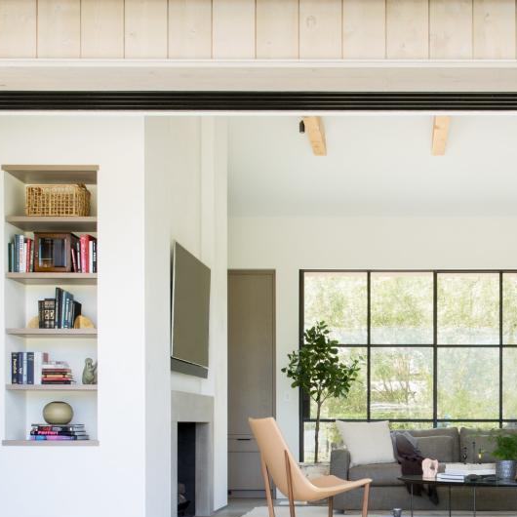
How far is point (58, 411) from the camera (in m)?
6.508
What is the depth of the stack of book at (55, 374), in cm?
649.2
